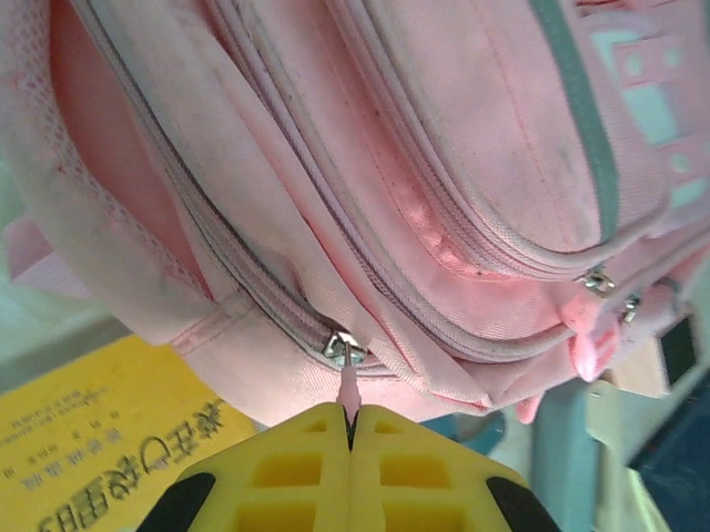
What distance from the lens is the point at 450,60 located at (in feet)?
0.42

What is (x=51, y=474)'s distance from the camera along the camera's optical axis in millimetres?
188

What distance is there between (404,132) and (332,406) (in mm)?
81

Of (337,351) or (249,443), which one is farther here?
(337,351)

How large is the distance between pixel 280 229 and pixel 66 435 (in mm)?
158

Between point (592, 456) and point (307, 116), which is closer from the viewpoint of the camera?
point (307, 116)

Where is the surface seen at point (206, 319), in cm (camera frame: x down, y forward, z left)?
(1.5, 12.7, 4.1)

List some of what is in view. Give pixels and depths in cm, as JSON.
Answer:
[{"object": "metal slider", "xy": [342, 349], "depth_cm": 12.2}, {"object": "bag", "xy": [444, 166], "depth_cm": 12.9}]

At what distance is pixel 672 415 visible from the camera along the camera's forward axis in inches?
17.15

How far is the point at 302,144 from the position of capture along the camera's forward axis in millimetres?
120

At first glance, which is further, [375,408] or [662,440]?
[662,440]

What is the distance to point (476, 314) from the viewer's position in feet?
0.48

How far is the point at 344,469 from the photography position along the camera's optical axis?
0.214 ft

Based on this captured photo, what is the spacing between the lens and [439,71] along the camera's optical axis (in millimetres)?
127

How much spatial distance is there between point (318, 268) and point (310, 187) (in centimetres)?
2.2

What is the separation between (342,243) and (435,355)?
47 millimetres

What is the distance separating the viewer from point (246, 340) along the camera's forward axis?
5.05 inches

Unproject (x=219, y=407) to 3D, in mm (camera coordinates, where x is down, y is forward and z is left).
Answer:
(71, 225, 67)
